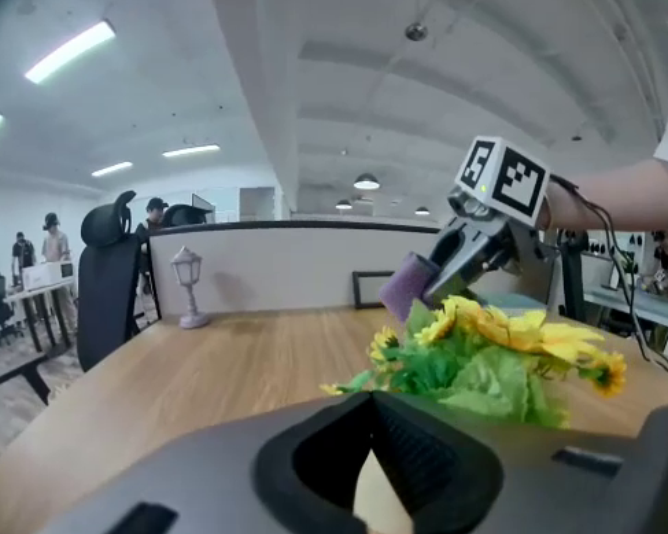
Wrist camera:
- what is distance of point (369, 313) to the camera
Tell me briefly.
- Looking through the camera, point (369, 313) is about 55.2 cm away.
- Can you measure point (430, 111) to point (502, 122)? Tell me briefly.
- Between point (430, 111) and point (502, 122), the distance is 150.2 cm.
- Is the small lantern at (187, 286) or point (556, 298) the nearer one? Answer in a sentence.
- Checking the small lantern at (187, 286) against point (556, 298), the one with less depth is the small lantern at (187, 286).
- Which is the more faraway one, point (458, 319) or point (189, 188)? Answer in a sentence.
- Measured from the camera, the farther of point (458, 319) and point (189, 188) is point (189, 188).
